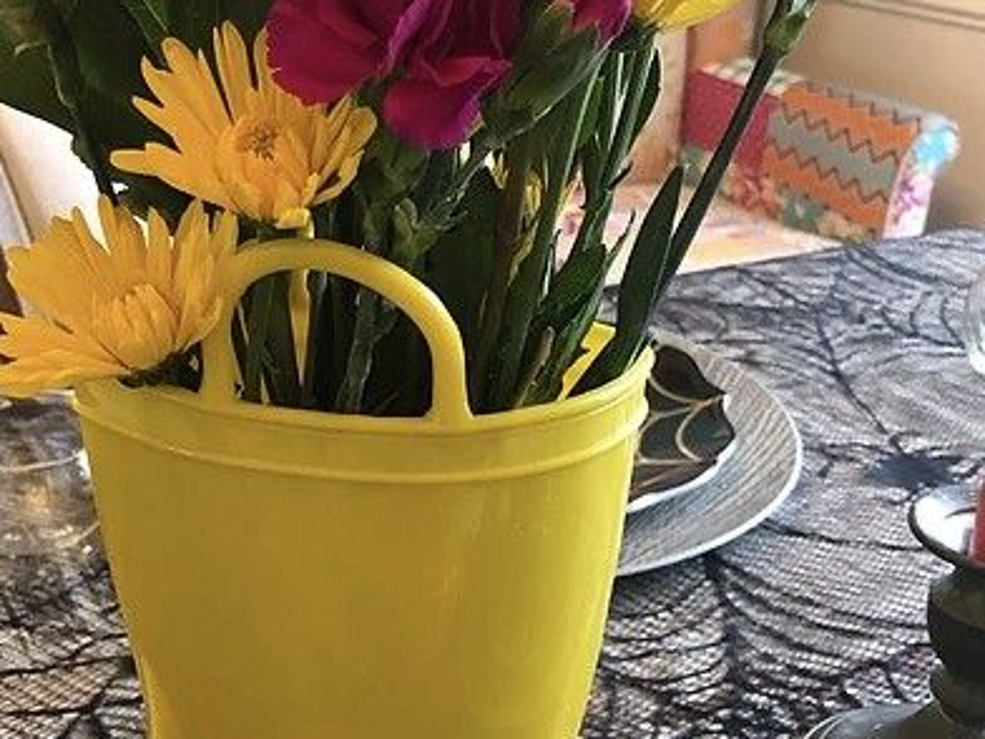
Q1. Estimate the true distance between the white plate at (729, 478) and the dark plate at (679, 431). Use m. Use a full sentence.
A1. The white plate at (729, 478) and the dark plate at (679, 431) sit about 0.032 m from each other.

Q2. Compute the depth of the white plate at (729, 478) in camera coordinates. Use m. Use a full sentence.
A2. By my estimate, the white plate at (729, 478) is 0.902 m from the camera.

